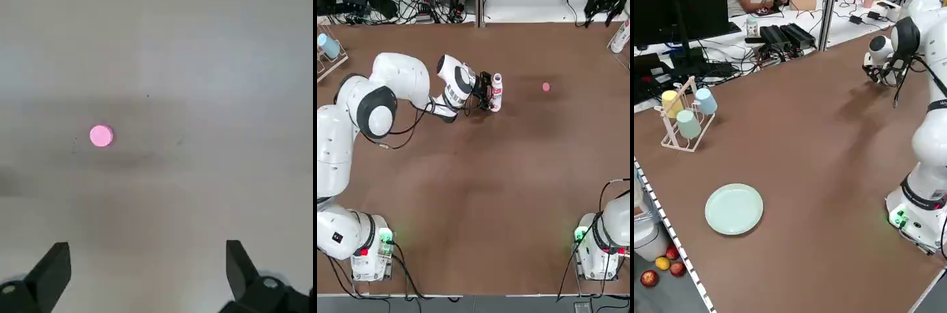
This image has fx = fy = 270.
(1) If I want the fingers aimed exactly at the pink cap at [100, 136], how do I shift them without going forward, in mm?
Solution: 107 millimetres to the left; 42 millimetres up
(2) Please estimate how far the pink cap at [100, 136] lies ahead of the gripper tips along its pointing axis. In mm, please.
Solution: 321 millimetres
